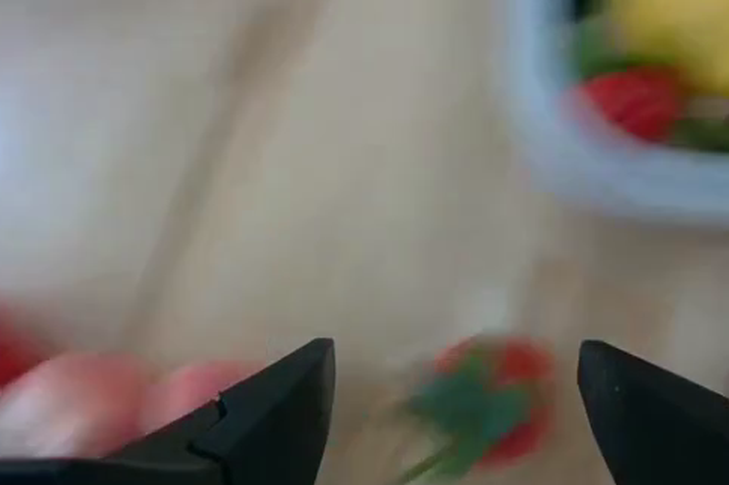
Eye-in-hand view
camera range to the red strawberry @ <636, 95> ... 0.132 m
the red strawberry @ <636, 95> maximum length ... 0.024 m
